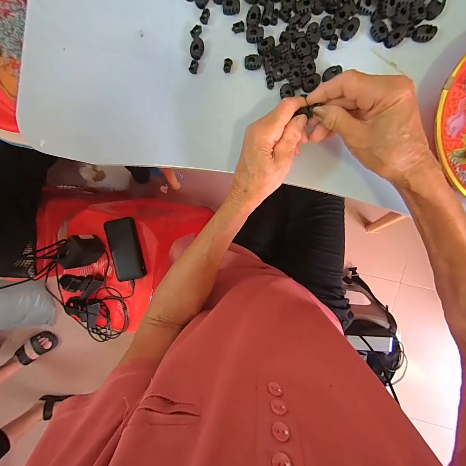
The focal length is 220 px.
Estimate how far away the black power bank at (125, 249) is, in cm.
56.6
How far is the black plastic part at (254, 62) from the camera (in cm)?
28.0
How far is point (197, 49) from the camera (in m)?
0.279
